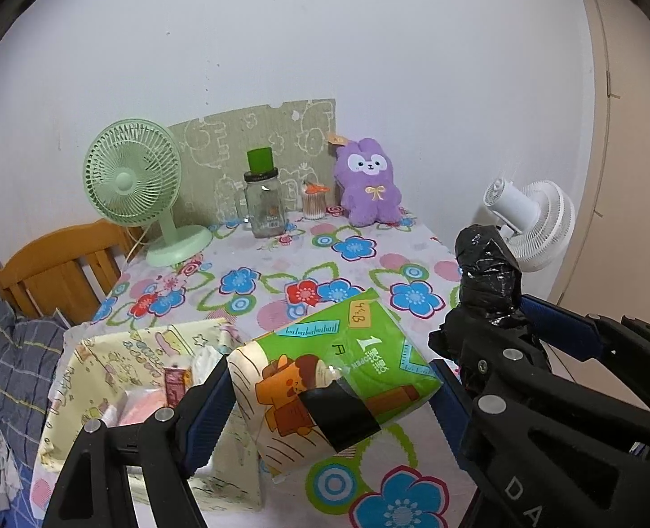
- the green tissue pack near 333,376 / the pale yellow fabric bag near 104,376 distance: 31cm.
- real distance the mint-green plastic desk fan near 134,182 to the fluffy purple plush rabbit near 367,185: 47cm.
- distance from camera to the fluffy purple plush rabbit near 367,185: 58cm.
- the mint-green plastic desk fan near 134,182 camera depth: 39cm.
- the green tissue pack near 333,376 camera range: 9cm.
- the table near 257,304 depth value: 40cm.
